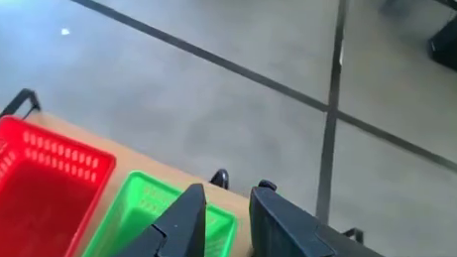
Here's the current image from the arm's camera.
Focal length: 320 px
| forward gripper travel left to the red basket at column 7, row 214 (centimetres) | 17 |
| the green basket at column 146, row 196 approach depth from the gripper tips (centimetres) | 19 |
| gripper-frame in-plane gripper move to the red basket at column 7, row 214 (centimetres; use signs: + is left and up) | 20, -12 |
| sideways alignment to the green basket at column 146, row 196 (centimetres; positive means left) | 6 |
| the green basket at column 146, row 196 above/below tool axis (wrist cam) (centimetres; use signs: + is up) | -11 |
